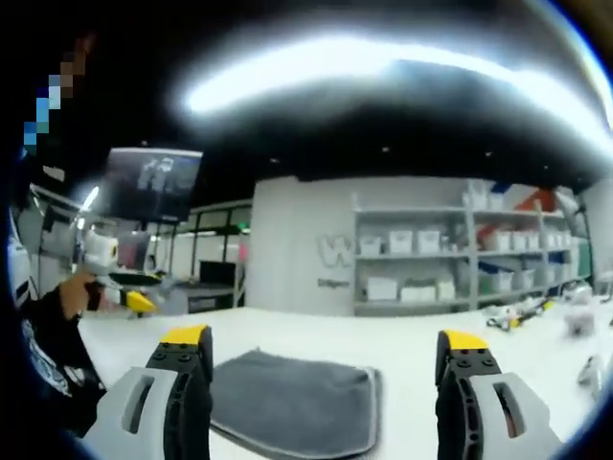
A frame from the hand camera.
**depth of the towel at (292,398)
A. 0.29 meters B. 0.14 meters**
A. 0.29 meters

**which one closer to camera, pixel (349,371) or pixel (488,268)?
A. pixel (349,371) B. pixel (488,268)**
A. pixel (349,371)

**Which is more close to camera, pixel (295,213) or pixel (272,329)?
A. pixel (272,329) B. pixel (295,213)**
A. pixel (272,329)

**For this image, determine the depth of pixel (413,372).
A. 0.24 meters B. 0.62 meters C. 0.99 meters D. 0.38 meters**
D. 0.38 meters

